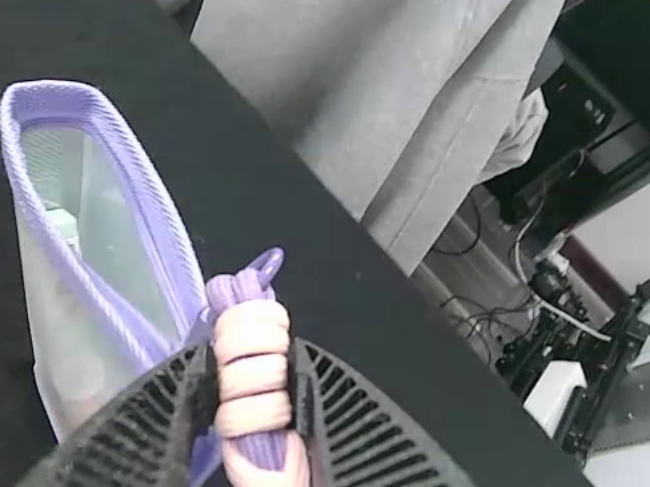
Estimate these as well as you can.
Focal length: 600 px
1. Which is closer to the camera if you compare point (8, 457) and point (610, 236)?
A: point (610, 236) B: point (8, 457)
B: point (8, 457)
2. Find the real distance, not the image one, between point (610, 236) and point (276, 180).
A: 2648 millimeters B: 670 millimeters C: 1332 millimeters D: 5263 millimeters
C: 1332 millimeters
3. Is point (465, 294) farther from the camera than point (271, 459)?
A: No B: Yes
B: Yes
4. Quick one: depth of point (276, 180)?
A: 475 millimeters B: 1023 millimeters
A: 475 millimeters
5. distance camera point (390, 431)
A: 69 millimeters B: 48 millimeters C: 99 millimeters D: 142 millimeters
C: 99 millimeters
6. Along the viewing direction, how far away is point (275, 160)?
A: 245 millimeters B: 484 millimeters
B: 484 millimeters
